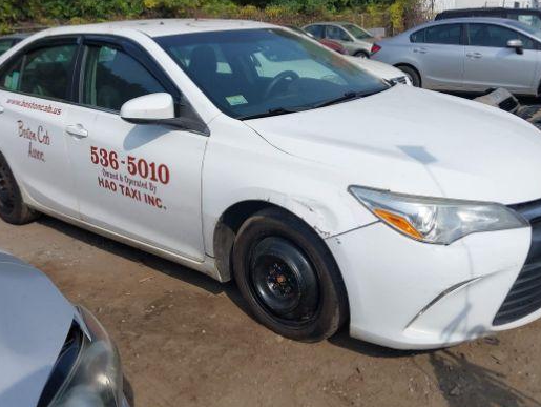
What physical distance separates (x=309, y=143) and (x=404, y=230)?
2.19 ft

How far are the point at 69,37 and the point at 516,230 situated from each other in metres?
3.18

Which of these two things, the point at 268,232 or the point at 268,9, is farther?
the point at 268,9

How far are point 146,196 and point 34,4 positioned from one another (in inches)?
935

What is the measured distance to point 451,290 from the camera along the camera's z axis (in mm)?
2693

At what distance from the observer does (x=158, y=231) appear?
3.71 meters

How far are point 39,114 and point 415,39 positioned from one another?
840cm

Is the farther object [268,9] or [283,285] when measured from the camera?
[268,9]

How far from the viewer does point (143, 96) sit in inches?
138

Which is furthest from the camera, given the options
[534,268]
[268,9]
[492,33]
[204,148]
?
[268,9]

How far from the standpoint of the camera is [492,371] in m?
3.00

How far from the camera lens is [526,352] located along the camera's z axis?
314 cm

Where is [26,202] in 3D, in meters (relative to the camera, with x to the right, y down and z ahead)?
(-1.87, -0.01, 4.78)

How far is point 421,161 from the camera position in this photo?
288cm

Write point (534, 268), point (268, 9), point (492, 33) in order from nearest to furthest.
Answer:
point (534, 268)
point (492, 33)
point (268, 9)

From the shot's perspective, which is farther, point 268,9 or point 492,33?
point 268,9

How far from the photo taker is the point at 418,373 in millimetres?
3014

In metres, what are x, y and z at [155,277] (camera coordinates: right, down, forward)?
(-0.76, 0.49, 4.16)

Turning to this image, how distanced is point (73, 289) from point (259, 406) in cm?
177

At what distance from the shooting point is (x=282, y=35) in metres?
4.45

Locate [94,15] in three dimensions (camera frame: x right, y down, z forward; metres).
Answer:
(-7.24, -7.71, 25.41)

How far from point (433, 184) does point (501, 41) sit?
27.5 feet

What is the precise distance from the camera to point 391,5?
33.1 metres
